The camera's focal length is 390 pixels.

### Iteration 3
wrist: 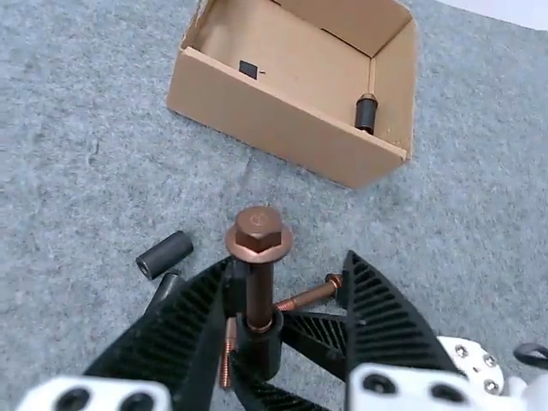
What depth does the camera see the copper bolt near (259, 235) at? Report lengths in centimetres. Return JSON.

{"value_cm": 11.3}

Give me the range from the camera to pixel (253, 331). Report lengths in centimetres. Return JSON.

{"value_cm": 13.9}

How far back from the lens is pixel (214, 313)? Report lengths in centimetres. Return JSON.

{"value_cm": 10.4}

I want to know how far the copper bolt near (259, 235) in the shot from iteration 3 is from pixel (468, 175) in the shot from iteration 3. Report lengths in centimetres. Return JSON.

{"value_cm": 38.1}

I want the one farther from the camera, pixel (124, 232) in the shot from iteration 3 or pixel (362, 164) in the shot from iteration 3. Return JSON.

{"value": "pixel (362, 164) in the shot from iteration 3"}


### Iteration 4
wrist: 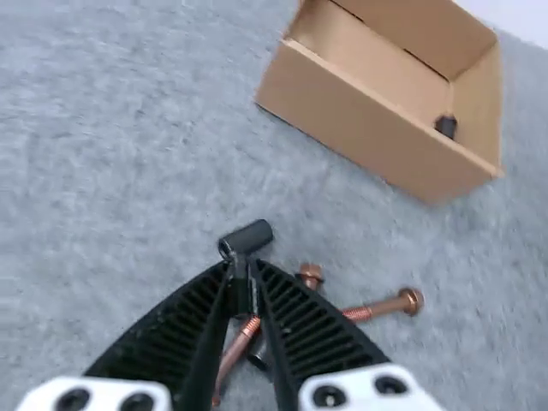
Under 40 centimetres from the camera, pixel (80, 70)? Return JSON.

{"value": true}

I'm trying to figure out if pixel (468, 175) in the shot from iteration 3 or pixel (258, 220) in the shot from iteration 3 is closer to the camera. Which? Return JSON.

{"value": "pixel (258, 220) in the shot from iteration 3"}

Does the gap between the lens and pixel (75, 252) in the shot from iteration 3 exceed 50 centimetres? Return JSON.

{"value": false}

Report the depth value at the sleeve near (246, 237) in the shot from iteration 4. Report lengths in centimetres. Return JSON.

{"value_cm": 24.8}

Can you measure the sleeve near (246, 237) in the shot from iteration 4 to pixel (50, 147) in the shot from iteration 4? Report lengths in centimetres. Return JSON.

{"value_cm": 13.9}

